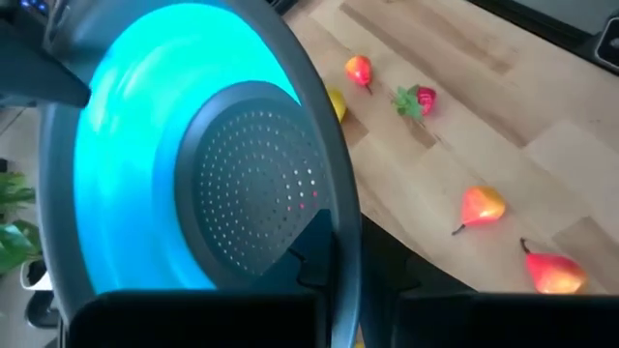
Check if pixel <190, 192> is closer to camera than pixel <213, 61>.
nope
Range to pixel <163, 204>, in centimeters?
Depth: 19.8 cm.
So is pixel <180, 202> further from the camera than 10 cm, would you say?
yep
How far is pixel <246, 140> to pixel <176, 271>, in centimeters?
I'd say 9.3 cm.
